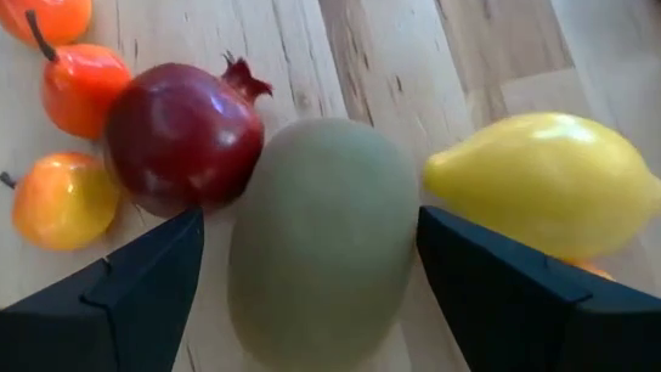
1. Robot, how far forward along the gripper's axis is the dark red pomegranate from your fingertips in centimetres? Just the number.
0.7
2. Could you tell me how far to the left or right the dark red pomegranate is from the fingers in centimetres? Just the number. Use signs: + is right.
-3.7
3. offset fingertips→the yellow lemon, gripper frame, all three axes
Give it in centimetres. Just the number. Count right and down and forward as positive.
[6.2, -1.0, 0.3]
4. Please tell me the depth of the green-brown oval fruit as seen from the camera. Give it in centimetres. Just the number.
9.9
5. Where is the dark red pomegranate vertically relative to where my hand is pointing, in the wrist camera image in centimetres? Just the number. Use signs: + is down.
-2.3
